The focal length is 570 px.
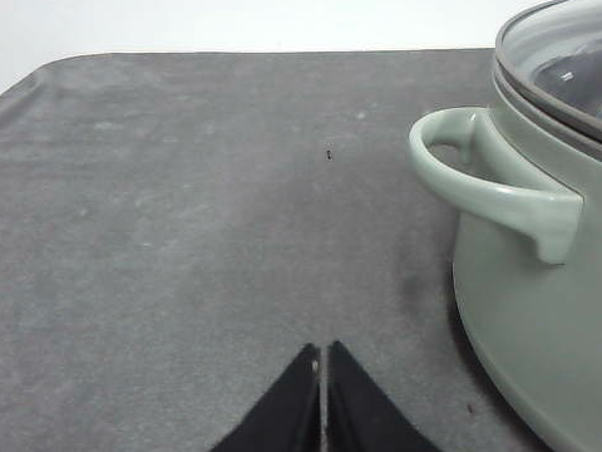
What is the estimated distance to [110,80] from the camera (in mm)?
651

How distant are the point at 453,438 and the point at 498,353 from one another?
47 mm

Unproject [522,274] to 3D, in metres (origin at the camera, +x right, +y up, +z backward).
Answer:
(0.076, -0.017, -0.193)

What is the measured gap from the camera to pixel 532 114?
0.182m

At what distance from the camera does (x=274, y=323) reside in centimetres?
30.7

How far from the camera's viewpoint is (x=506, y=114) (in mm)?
199

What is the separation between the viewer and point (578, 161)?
16.3cm

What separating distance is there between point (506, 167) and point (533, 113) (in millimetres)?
20

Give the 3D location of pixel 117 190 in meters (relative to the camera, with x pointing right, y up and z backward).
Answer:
(-0.137, 0.027, -0.436)

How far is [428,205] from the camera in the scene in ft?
1.307

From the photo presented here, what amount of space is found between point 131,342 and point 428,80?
1.444 feet

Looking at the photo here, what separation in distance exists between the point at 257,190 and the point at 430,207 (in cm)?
12.9

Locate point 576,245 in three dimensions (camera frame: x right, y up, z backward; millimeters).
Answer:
(83, -6, -168)

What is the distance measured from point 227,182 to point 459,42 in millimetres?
406

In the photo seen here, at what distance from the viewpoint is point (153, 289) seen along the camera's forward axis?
337 mm

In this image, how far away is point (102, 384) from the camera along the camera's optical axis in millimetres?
279

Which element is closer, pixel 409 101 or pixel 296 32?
pixel 409 101

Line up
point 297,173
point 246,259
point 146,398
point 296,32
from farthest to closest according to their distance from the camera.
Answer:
1. point 296,32
2. point 297,173
3. point 246,259
4. point 146,398

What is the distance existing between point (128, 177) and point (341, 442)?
399mm

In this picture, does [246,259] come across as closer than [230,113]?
Yes

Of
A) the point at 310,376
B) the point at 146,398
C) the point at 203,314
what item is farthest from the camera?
the point at 203,314

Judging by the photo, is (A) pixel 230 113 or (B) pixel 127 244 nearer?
(B) pixel 127 244

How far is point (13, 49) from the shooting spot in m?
0.732
